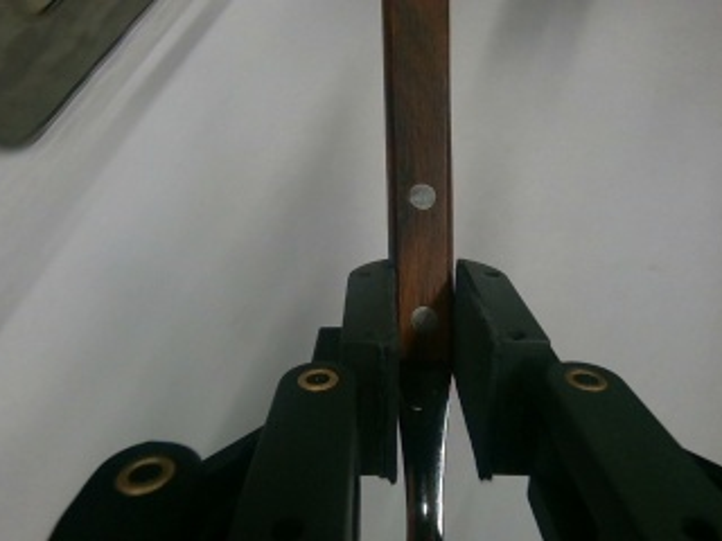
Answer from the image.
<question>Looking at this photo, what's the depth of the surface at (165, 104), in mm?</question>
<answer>200</answer>
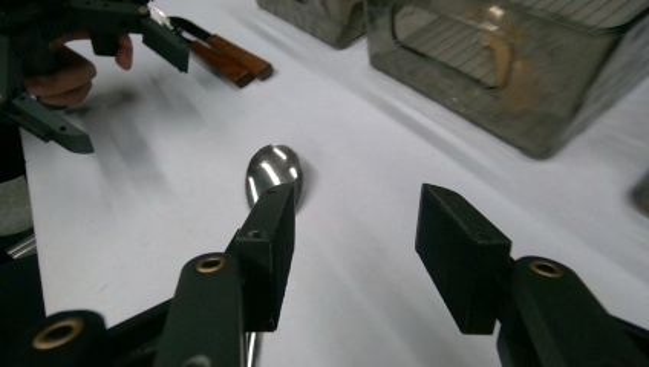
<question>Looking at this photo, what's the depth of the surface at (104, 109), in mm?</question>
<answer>302</answer>
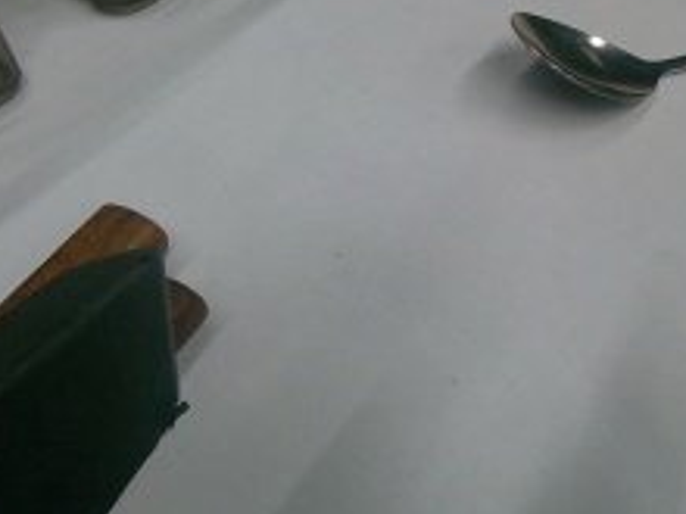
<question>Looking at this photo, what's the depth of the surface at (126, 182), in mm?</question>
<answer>172</answer>
